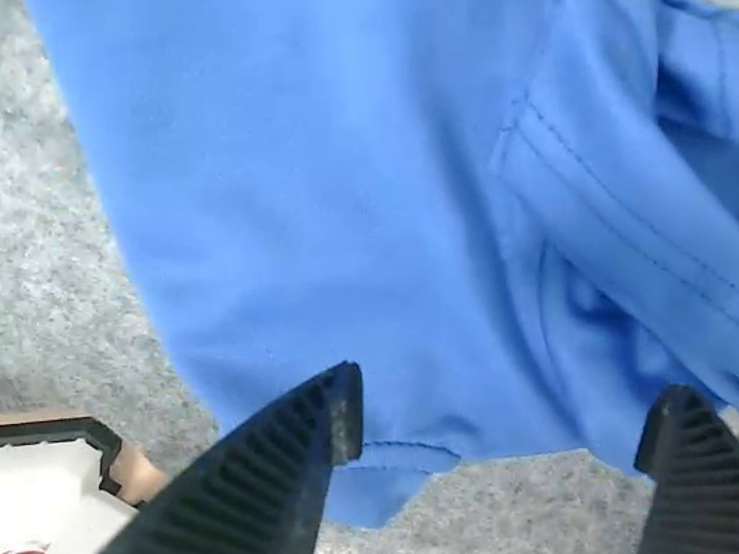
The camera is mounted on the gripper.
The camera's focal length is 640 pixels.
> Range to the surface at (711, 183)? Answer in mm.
approx. 154 mm
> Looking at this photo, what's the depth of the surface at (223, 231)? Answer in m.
approx. 0.174 m
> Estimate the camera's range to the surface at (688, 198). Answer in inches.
approx. 5.0 in
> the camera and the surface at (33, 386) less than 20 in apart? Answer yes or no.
yes
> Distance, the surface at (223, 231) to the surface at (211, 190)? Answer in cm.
approx. 1.2 cm
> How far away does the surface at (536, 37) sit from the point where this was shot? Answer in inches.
approx. 5.4 in
